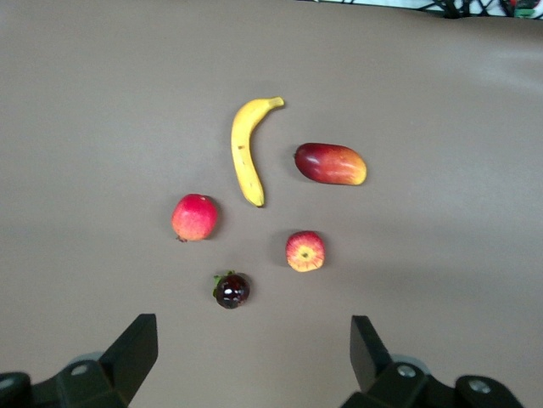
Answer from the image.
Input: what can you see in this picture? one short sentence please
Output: there's a banana, a mango, a pomegranate, a red apple and a dark round fruit with a green stem on a grey surface, plus black gripper fingers and some cables at the edges.
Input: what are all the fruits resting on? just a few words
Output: a plain grey surface
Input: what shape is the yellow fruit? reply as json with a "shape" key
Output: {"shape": "curved and elongated"}
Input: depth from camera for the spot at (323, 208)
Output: around 59.1 centimetres
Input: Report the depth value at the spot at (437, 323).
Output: around 59.0 centimetres
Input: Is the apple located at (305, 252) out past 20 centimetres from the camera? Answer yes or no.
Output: yes
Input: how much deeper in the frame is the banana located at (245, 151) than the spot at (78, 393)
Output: around 46.2 centimetres
